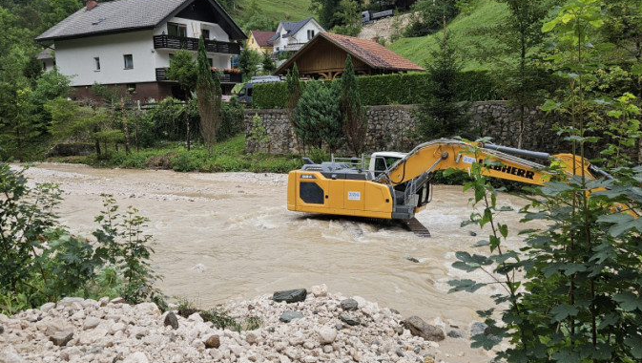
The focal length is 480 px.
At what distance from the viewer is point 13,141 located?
25427 millimetres

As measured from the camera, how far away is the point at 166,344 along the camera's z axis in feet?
13.3

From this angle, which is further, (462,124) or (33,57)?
(33,57)

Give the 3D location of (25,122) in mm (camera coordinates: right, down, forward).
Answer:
(-15474, -3075, 25500)

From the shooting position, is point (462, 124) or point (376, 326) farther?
point (462, 124)

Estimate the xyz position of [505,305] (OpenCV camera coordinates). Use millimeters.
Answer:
(2947, 1975, 7567)

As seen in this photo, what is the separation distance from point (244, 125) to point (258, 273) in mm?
20418

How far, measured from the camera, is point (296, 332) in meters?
4.94

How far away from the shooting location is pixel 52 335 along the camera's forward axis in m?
4.00

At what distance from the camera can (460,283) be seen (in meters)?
2.38

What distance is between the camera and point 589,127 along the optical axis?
220cm

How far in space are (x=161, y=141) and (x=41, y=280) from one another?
23429 millimetres

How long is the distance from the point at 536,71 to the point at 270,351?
14.3m

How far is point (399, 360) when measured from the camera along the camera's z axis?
4785mm

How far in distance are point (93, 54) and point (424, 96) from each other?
27.0 m

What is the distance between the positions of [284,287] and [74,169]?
19948 millimetres

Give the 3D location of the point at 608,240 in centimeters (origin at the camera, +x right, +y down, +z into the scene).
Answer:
(126, 26, 205)

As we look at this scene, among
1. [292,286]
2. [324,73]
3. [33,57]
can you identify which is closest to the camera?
[292,286]

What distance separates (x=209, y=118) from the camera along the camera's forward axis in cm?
2449

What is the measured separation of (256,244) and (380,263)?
2974 mm

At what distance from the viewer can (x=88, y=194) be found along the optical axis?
17064 millimetres

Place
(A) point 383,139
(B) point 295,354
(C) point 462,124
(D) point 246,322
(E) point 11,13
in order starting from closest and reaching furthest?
1. (B) point 295,354
2. (D) point 246,322
3. (C) point 462,124
4. (A) point 383,139
5. (E) point 11,13
